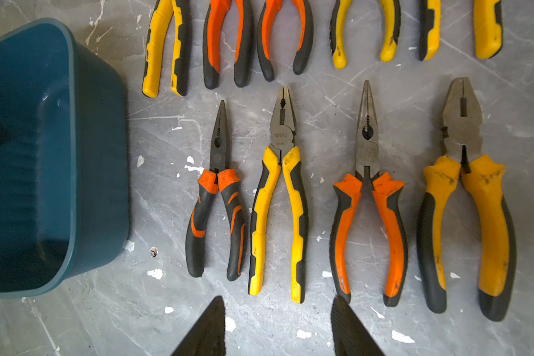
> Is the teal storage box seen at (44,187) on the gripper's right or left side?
Left.
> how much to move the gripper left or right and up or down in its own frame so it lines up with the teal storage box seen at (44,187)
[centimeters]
Left by 30.1 cm, then down by 3.9 cm.
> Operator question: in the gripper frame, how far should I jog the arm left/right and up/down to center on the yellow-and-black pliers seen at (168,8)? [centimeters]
Left by 12.2 cm, then up by 14.6 cm.
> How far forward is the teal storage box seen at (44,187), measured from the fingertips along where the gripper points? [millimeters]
About 184 mm.
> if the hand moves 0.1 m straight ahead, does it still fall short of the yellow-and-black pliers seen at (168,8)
Yes.
